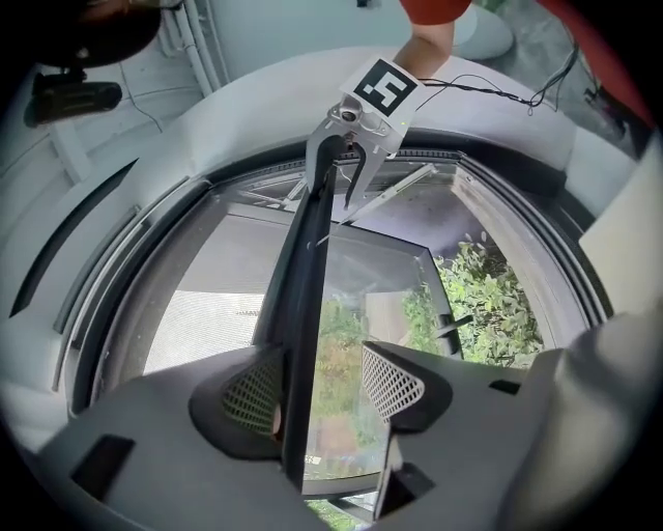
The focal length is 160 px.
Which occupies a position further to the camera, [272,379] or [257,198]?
[257,198]

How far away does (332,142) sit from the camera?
0.617ft

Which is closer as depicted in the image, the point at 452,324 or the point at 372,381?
the point at 372,381

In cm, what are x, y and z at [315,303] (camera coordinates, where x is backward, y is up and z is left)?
(-11.2, -2.8, 1.0)

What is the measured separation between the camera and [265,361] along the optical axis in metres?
0.07

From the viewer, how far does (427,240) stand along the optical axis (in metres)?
0.58

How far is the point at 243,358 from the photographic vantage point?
61mm

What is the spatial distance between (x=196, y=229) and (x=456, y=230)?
87.5 cm

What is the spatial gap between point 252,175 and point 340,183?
0.25 m

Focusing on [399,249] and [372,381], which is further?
[399,249]

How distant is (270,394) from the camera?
67 mm

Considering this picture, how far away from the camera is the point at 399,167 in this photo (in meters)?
0.35

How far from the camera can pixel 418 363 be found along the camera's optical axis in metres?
0.06

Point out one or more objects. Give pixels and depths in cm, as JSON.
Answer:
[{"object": "bar", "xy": [306, 279], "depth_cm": 11.9}]

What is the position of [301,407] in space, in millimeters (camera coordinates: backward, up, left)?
(-75, -86, 17)

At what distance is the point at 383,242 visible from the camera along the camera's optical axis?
543 mm

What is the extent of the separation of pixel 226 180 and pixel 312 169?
1.097 ft

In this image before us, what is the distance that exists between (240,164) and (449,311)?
30.70 inches
